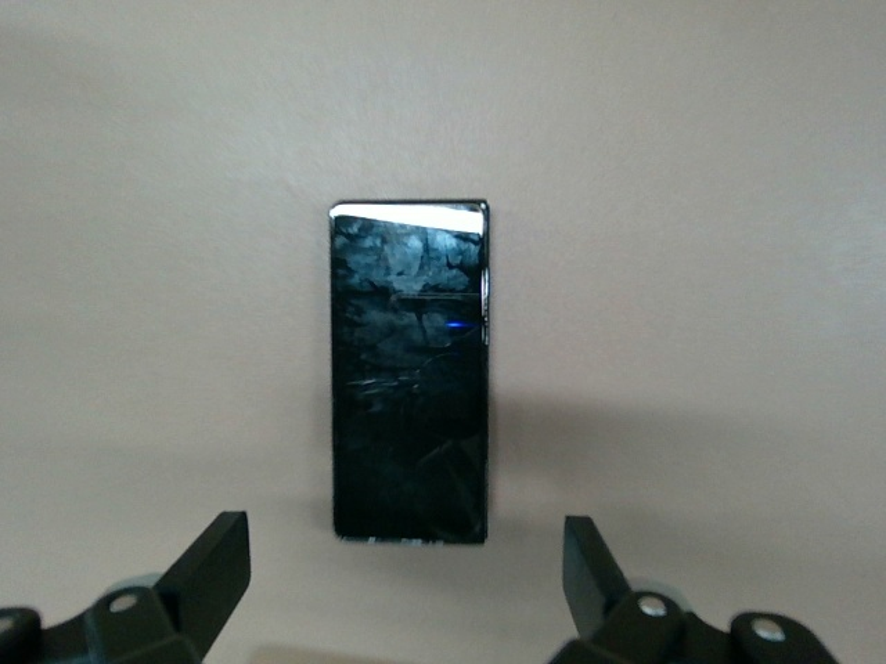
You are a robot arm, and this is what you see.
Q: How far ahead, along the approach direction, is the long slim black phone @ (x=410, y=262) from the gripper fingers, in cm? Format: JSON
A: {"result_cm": 8.7}
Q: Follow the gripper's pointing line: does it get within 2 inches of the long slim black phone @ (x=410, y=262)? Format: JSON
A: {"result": false}
